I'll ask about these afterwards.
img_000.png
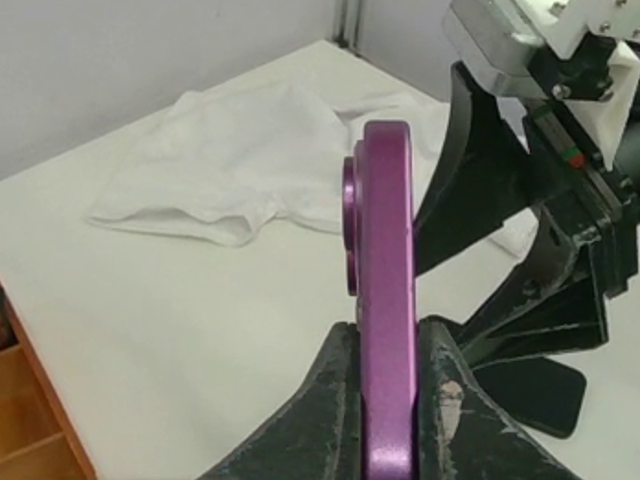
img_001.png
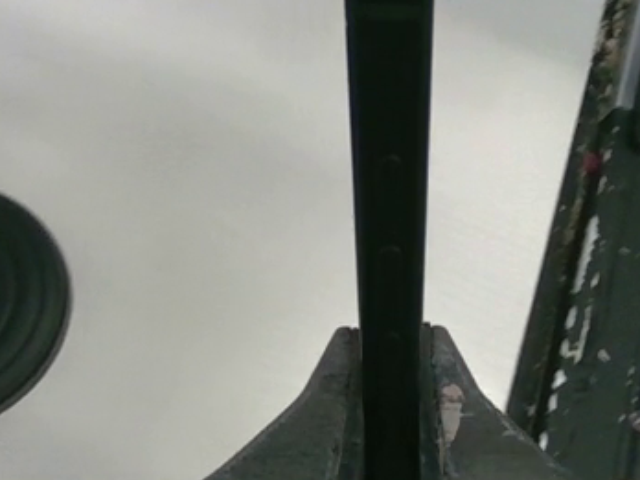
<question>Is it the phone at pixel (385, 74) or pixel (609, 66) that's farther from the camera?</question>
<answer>pixel (609, 66)</answer>
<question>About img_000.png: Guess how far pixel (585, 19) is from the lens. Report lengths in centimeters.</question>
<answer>23.0 cm</answer>
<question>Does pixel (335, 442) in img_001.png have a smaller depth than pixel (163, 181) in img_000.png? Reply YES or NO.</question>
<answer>YES</answer>
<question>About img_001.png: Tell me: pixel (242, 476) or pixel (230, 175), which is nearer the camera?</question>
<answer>pixel (242, 476)</answer>
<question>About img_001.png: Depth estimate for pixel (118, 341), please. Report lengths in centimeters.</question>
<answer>36.5 cm</answer>
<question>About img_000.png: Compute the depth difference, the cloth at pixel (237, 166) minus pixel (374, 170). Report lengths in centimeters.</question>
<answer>69.5 cm</answer>
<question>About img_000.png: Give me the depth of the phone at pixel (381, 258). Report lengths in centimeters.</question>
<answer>11.6 cm</answer>
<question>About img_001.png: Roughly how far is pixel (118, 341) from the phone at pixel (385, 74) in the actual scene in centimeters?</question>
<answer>31.3 cm</answer>
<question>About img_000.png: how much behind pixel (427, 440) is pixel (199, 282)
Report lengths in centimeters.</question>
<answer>61.6 cm</answer>
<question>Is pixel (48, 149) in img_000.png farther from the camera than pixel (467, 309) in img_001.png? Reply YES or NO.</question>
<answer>YES</answer>
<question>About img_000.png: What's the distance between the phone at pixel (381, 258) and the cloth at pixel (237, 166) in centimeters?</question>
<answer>71.3 cm</answer>
